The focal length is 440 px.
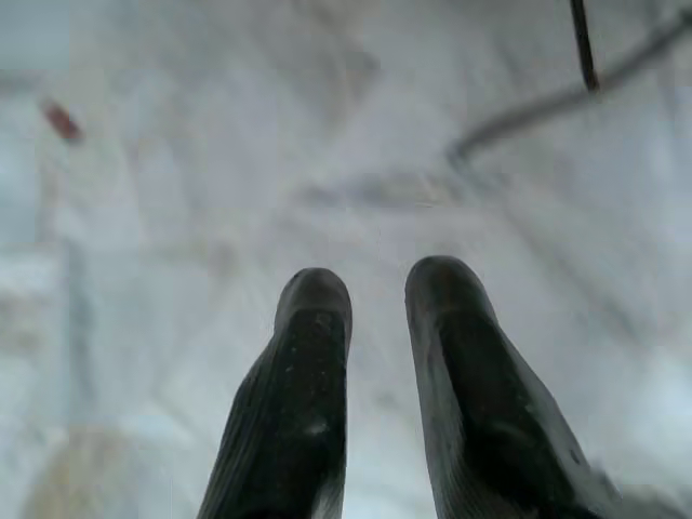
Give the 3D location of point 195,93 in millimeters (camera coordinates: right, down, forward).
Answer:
(-329, -358, 943)

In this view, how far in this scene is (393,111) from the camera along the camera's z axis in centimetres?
85.7

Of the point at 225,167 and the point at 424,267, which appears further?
the point at 225,167

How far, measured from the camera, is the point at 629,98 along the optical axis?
2.717 ft

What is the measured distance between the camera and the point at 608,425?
621 mm

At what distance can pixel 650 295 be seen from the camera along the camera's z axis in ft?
2.24

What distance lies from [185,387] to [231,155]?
17.67 inches

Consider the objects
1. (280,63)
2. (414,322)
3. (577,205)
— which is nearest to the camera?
(414,322)

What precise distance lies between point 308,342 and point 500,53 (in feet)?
3.13

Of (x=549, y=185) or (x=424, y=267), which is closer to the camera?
(x=424, y=267)

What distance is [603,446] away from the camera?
61.4 centimetres

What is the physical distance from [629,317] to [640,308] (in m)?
0.02

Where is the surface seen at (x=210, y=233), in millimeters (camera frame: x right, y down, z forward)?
(-261, -51, 833)

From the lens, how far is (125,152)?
0.92 meters

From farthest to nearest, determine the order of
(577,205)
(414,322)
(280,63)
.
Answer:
(280,63) > (577,205) > (414,322)

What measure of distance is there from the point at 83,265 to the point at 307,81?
1.892 feet

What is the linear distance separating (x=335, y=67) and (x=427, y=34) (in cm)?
20.2

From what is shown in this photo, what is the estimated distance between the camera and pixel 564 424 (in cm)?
6.1

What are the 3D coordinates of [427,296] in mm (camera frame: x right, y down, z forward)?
(16, 7, 90)

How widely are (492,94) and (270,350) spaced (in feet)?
2.92

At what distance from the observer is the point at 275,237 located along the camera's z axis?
0.81m

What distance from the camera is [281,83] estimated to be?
0.92 metres

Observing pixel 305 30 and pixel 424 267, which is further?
pixel 305 30
